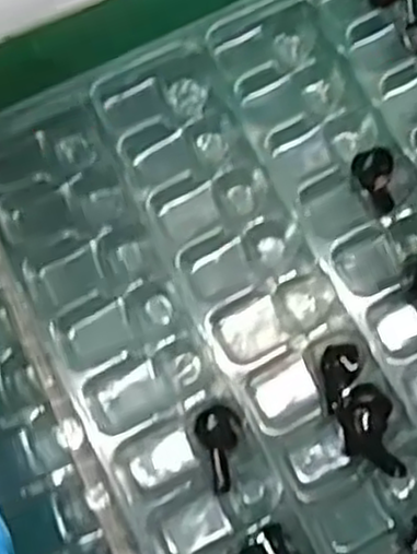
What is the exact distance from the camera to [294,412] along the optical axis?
0.935ft

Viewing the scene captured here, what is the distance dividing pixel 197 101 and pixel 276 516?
6.37 inches

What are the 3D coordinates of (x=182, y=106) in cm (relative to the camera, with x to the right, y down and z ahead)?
(-1.1, -7.0, 32.7)

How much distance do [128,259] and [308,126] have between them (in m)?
0.087

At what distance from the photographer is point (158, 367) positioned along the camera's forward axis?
30.3 centimetres

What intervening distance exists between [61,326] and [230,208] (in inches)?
3.13

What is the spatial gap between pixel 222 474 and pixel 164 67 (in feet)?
0.528

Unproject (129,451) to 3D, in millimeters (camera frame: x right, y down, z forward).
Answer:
(-26, 59, 285)

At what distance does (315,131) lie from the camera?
0.308 metres

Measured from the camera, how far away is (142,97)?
316 mm

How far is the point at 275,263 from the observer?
1.036 ft

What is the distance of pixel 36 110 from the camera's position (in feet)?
1.029

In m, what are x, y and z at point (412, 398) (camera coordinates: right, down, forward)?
(0.070, 0.042, 0.279)

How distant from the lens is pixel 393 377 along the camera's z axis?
0.910 feet

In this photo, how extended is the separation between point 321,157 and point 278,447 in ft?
0.356

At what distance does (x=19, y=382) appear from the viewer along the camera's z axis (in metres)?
0.304

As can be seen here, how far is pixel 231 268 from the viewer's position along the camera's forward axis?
0.302 m

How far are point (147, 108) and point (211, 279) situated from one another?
0.074 m
